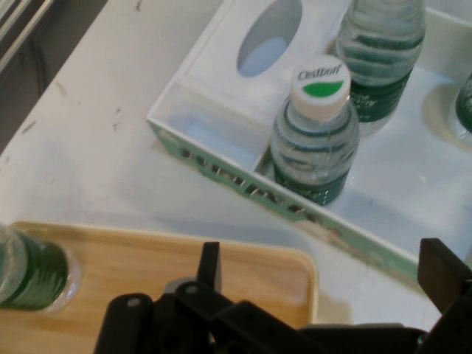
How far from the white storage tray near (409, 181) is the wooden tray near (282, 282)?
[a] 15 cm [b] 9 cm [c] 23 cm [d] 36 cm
[a] 15 cm

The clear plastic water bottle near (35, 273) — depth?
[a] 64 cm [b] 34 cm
[b] 34 cm

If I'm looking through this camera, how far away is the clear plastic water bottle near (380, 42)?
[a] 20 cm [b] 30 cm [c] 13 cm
[b] 30 cm

